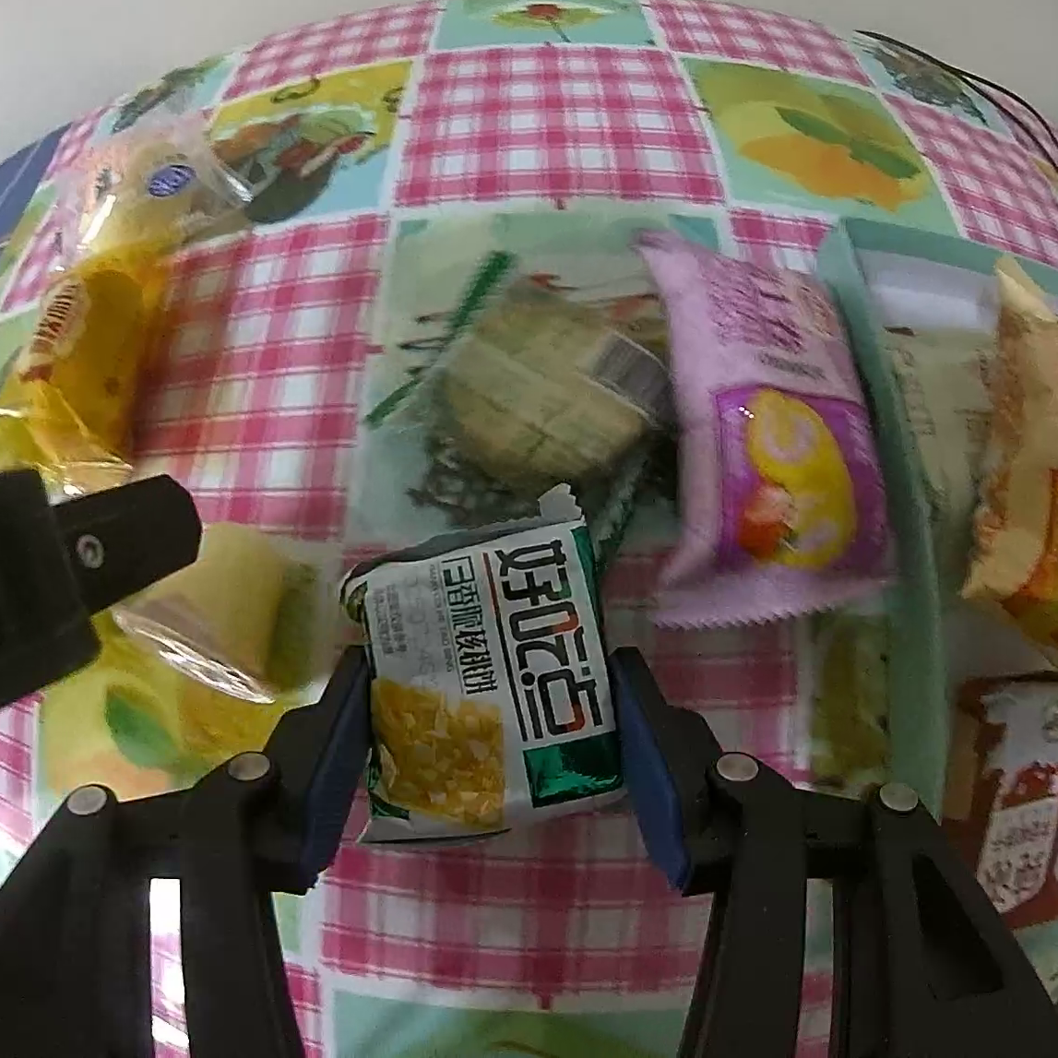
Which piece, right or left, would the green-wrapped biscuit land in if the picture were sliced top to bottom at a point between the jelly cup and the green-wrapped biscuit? right
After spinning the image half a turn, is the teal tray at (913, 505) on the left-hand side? yes
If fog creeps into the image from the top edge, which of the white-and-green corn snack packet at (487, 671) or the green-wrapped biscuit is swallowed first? the green-wrapped biscuit
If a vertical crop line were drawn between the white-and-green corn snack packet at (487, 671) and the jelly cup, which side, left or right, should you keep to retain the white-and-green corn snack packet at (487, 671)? right
